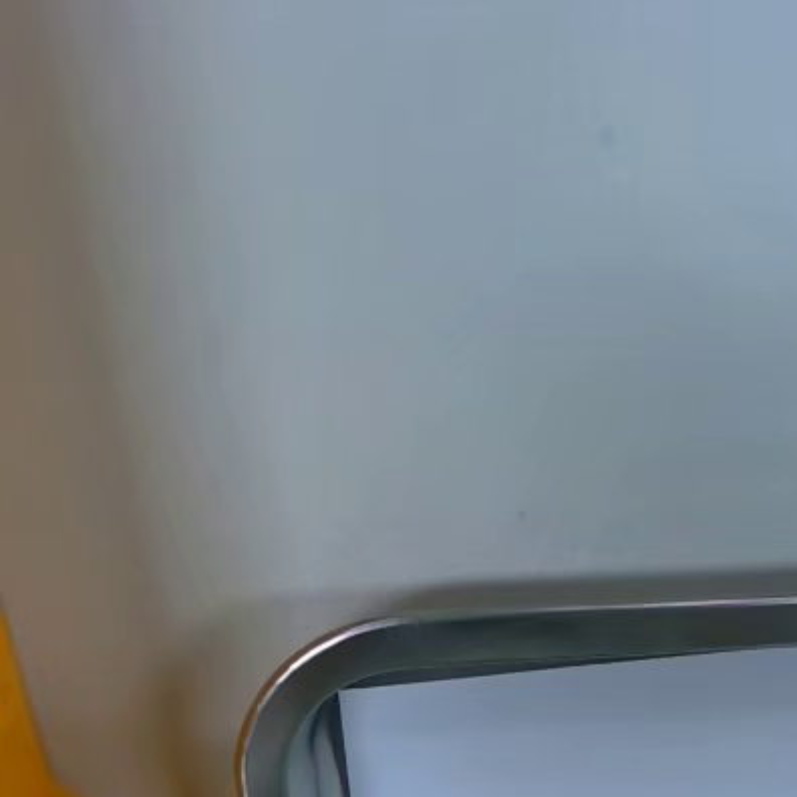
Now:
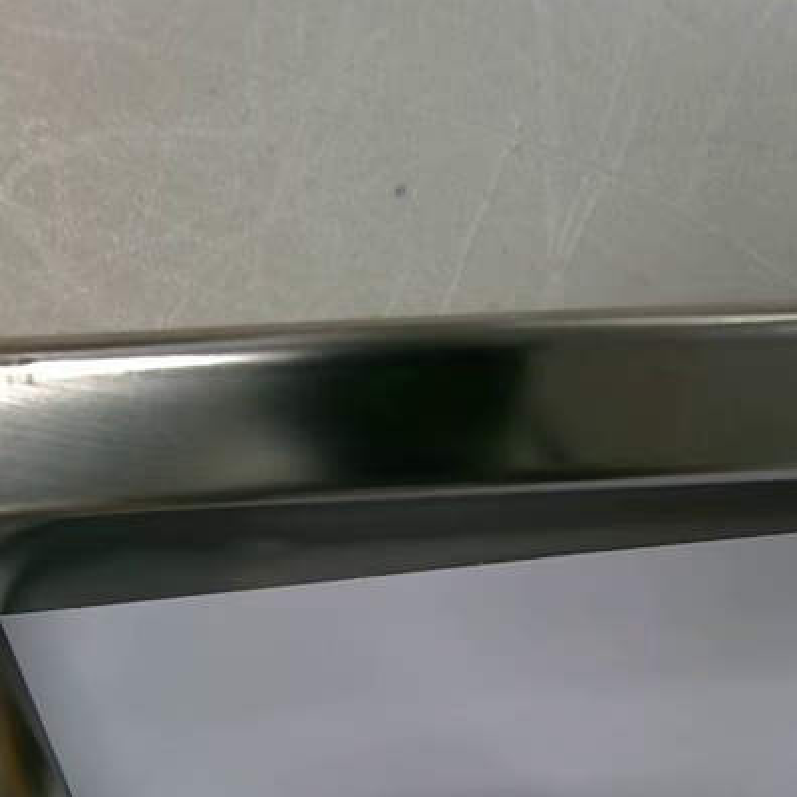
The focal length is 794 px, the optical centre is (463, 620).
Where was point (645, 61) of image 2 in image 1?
[623, 471]
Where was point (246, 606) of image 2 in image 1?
[440, 686]
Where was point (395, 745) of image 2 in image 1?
[499, 749]
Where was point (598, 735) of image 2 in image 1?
[595, 746]
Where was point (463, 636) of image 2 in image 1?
[535, 699]
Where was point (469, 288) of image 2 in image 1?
[547, 554]
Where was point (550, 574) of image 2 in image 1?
[576, 672]
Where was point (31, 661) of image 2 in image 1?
[342, 709]
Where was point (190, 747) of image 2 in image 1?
[404, 749]
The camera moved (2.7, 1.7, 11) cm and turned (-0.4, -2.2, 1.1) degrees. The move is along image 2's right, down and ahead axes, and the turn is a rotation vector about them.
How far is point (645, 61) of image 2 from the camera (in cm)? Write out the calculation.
In image 1: (623, 471)
Lens distortion: too large to triangulate
Depth by eye ≈ 7.5 cm
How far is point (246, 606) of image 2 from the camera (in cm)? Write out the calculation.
In image 1: (440, 686)
Lens distortion: small
Corrected for the turn = (440, 686) rotated by (0.4, 2.2, -1.1) degrees = (472, 681)
Shift in x = 472 − 246 = 226 px
Pixels from centre = 472 − 463 = 9 px
Depth = (focal length × move right − pixels from centre × move ahead) ÷ shift = (794 × 2.7 − 9 × 11) ÷ 226 = (2143.8 − 99) ÷ 226 = 2044.8 ÷ 226 = 9.0 cm
